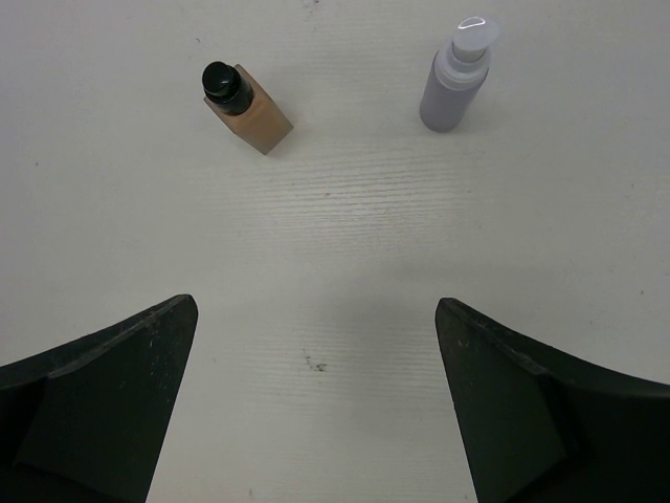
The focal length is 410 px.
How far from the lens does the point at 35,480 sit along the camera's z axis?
0.235 ft

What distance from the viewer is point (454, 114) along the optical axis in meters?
0.258

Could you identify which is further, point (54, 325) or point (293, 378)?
point (54, 325)

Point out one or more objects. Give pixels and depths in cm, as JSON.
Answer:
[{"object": "white bottle", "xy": [458, 75], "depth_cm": 20.9}, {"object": "square tan bottle", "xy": [254, 113], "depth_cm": 24.0}]

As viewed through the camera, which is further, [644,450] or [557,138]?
[557,138]

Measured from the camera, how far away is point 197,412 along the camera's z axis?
322mm

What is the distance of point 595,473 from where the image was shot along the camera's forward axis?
64 millimetres

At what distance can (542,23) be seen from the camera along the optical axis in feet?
0.919

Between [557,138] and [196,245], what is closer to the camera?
[557,138]

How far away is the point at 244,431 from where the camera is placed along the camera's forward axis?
1.042 ft

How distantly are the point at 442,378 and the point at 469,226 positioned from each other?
4.39 inches

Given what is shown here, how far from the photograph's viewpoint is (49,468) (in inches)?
2.90

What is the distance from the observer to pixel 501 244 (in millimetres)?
288

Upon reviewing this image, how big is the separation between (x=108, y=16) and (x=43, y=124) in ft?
0.333

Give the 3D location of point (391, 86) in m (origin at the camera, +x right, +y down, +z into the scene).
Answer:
(0.043, -0.124, 0.295)

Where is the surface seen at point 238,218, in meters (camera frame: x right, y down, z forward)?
(-0.071, -0.030, 0.312)

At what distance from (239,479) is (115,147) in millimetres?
281

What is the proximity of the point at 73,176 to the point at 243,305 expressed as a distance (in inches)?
6.91
